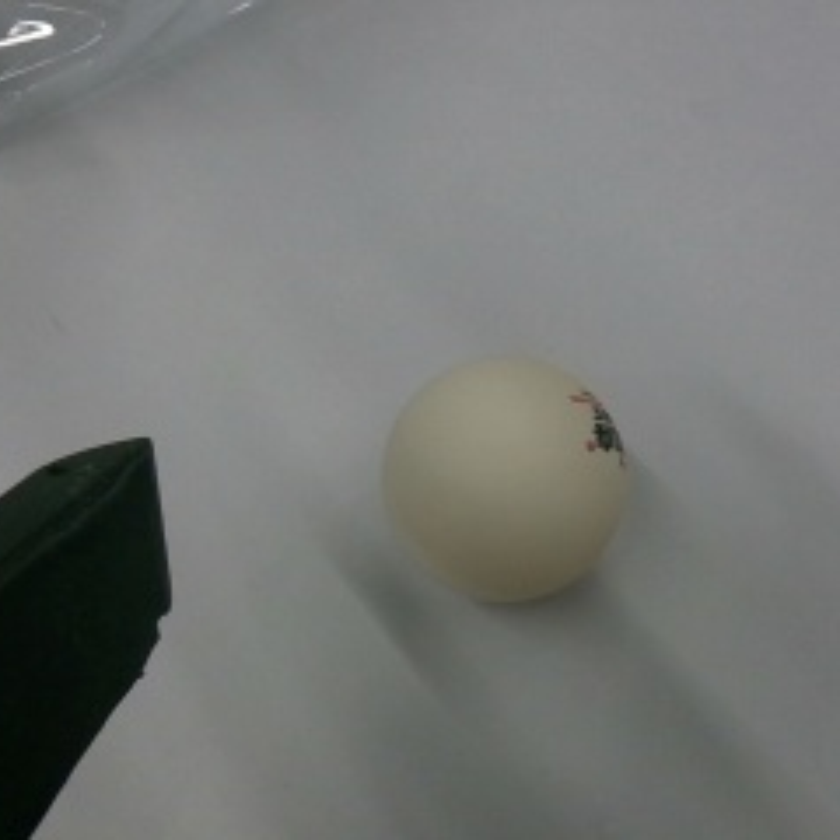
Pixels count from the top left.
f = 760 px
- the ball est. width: 3.9 cm.
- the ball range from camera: 10.9 cm.
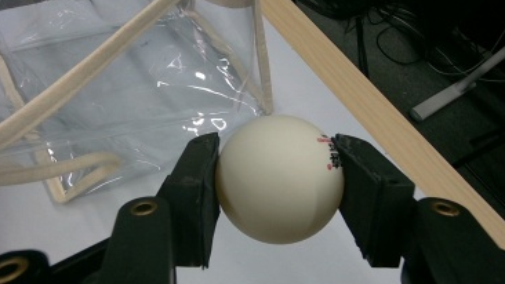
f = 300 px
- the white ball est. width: 3.6 cm.
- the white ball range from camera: 8.1 cm.
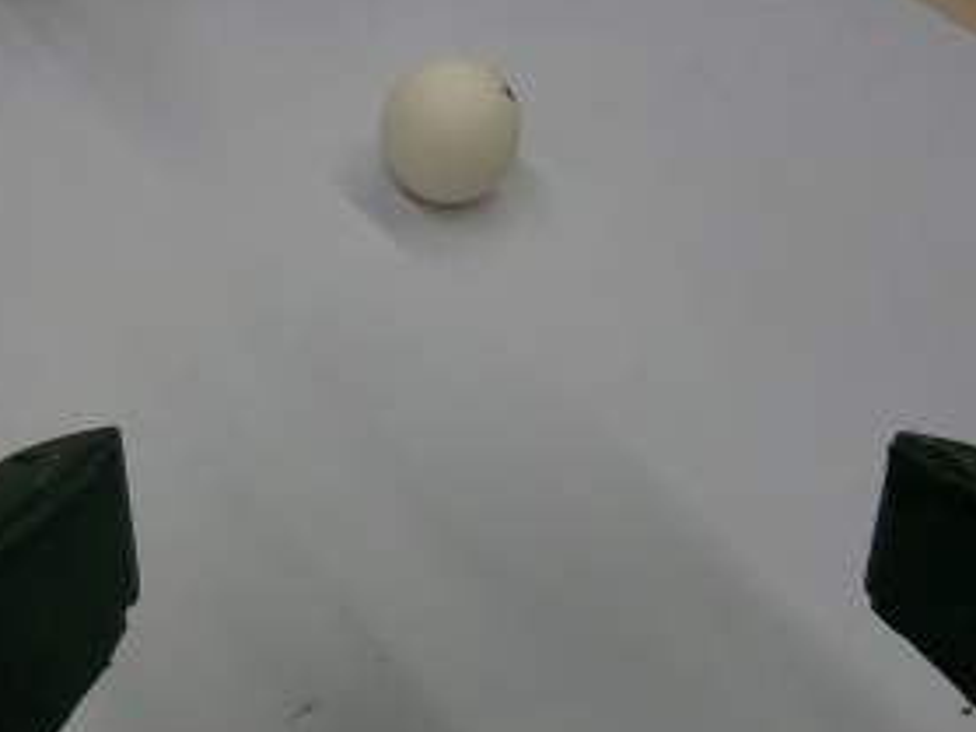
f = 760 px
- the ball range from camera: 20.1 cm.
